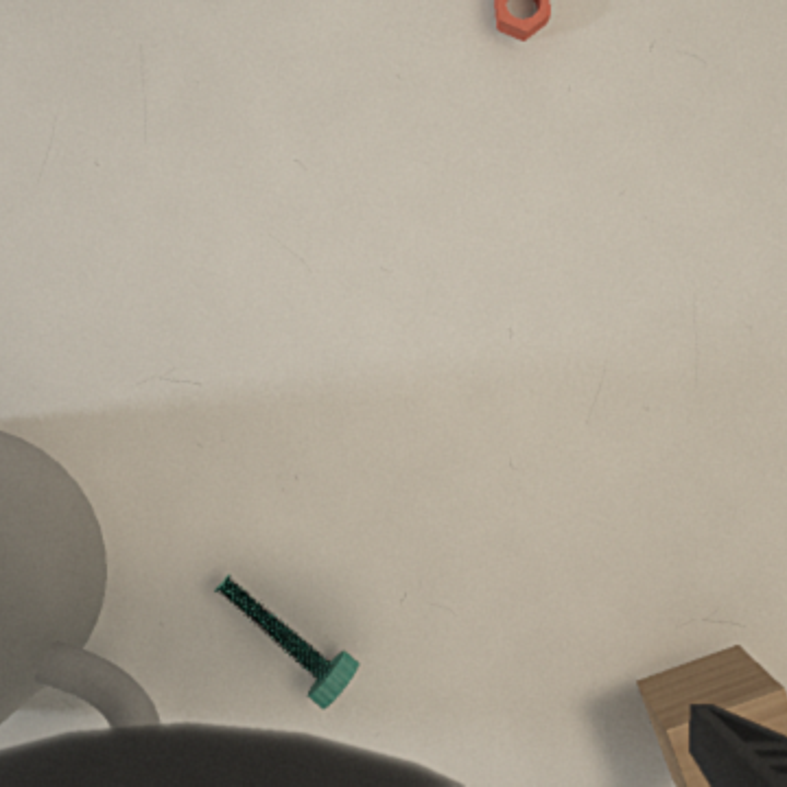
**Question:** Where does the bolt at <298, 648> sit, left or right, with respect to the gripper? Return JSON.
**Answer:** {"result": "left"}

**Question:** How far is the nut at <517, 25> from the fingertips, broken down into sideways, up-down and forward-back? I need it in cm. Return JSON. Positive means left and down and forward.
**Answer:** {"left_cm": -3.7, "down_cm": -13.0, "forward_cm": 9.7}

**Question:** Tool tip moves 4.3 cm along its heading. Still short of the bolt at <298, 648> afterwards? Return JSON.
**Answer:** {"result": true}

